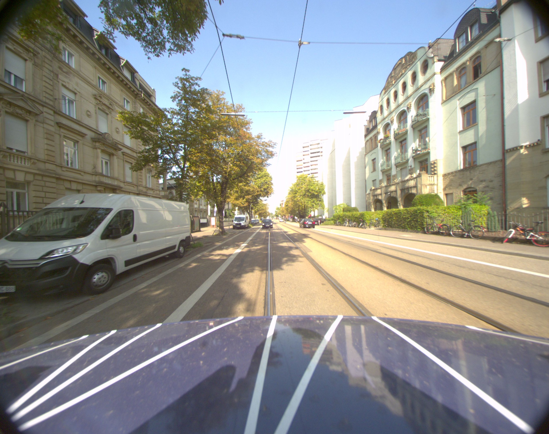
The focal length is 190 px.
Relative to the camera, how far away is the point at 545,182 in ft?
39.3

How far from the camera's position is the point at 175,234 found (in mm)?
7890

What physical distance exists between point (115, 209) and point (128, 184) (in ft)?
63.9

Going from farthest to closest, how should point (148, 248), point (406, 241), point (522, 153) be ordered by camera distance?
point (522, 153)
point (406, 241)
point (148, 248)

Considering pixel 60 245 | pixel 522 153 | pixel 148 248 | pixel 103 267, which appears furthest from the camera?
pixel 522 153

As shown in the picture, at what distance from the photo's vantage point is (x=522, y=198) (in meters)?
12.9

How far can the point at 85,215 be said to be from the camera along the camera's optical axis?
472 centimetres

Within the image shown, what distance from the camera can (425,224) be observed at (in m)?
13.7

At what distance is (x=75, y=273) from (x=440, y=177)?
83.7 feet

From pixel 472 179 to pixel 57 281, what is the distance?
24.5 metres

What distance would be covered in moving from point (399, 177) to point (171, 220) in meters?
26.8

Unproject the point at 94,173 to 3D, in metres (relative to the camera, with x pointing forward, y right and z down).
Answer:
(16.40, -15.44, -3.88)

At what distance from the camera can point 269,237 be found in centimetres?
1686

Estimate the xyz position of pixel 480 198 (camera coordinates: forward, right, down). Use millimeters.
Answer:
(15590, 16527, -1662)

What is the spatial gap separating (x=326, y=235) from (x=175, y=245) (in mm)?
12357

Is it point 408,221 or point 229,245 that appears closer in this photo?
point 229,245

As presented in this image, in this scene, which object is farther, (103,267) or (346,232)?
(346,232)

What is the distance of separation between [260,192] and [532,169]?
3842 cm

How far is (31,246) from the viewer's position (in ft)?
12.9

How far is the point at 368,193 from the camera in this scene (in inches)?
1301

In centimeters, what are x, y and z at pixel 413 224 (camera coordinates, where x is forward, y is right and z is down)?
(1479, 1062, 44)

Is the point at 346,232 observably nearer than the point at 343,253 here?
No

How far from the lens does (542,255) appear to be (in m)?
7.01
